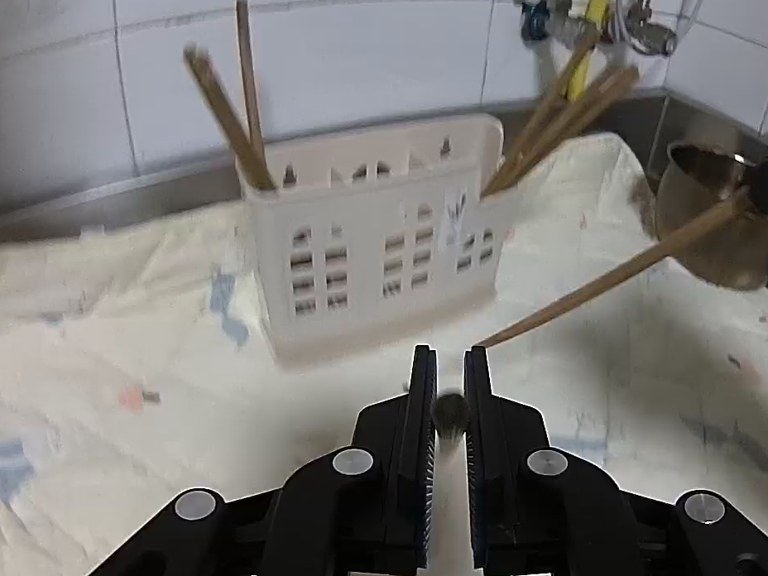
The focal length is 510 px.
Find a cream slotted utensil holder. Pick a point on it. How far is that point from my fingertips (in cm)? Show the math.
Where the fingertips would meet: pixel (449, 366), depth: about 13.1 cm
Cream slotted utensil holder: pixel (382, 245), depth: about 32.4 cm
Ahead = object depth - fingertip depth = 32.4 - 13.1 = 19.3 cm
Right of the fingertips: about -4.3 cm
Down from the fingertips: about -2.7 cm
Distance = sqrt(ahead^2 + right^2 + down^2) = sqrt(19.3^2 + (-4.3)^2 + (-2.7)^2) = 20.0 cm
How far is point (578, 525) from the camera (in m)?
0.064
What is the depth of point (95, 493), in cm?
22.7
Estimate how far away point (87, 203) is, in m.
0.303
